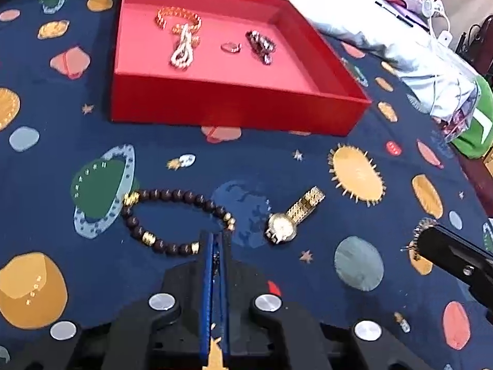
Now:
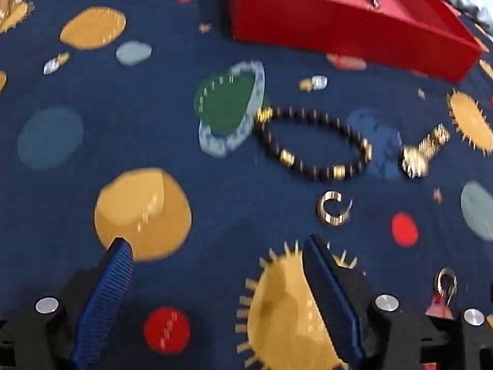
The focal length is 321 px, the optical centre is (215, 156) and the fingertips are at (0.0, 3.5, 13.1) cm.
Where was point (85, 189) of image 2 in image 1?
out of view
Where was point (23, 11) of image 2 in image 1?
out of view
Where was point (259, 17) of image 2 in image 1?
[132, 100]
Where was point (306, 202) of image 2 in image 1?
[166, 276]
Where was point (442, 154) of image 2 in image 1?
[315, 215]
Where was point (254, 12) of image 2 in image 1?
[126, 95]
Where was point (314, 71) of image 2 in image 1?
[184, 149]
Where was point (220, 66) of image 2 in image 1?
[95, 152]
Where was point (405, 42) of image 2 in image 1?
[283, 106]
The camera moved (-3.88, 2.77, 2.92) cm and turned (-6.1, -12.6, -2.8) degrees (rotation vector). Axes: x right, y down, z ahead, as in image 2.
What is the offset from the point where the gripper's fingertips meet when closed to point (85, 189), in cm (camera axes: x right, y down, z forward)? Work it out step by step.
In image 1: out of view, so can't triangulate
Estimated depth ≈ 15.0 cm
Right of the camera ≈ -6.5 cm
Down from the camera ≈ 1.7 cm
Offset = (right, down, depth) − fingertips = (-6.5, 1.7, 15.0) − (0.0, 3.5, 13.1) = (-6.5, -1.8, 1.9) cm
Between the fingers? no
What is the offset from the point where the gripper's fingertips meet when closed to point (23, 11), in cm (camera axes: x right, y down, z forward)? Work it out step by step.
In image 1: out of view, so can't triangulate
Estimated depth ≈ 23.2 cm
Right of the camera ≈ -17.5 cm
Down from the camera ≈ -13.1 cm
Offset = (right, down, depth) − fingertips = (-17.5, -13.1, 23.2) − (0.0, 3.5, 13.1) = (-17.5, -16.6, 10.1) cm
Between the fingers? no
